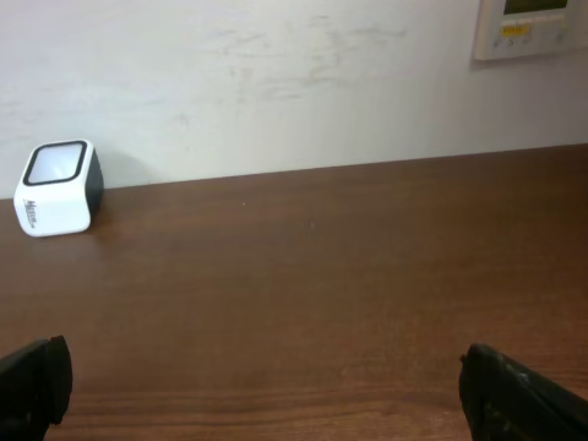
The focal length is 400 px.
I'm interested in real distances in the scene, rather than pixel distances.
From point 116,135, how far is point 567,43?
25.31 inches

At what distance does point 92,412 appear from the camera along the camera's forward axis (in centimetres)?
27.1

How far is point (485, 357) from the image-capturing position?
0.295 ft

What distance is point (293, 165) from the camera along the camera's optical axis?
629 millimetres

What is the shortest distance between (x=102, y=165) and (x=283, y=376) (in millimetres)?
463

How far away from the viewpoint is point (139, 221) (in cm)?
51.3

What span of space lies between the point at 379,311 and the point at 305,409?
115 mm

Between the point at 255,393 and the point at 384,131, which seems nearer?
the point at 255,393

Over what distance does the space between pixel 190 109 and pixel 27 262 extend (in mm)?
297

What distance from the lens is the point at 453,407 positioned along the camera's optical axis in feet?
0.894

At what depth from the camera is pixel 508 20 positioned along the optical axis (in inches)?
21.33

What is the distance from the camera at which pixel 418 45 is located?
0.558 meters

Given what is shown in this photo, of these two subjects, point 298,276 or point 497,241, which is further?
point 497,241

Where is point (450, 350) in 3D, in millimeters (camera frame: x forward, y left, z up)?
(314, -117, -99)

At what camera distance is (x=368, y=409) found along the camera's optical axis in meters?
0.272

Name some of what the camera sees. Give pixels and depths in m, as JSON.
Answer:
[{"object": "white wall", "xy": [259, 74], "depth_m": 0.553}, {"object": "wall-mounted control panel", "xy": [539, 25], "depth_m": 0.550}]

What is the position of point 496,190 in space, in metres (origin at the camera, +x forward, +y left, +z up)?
(0.543, -0.262, 0.039)
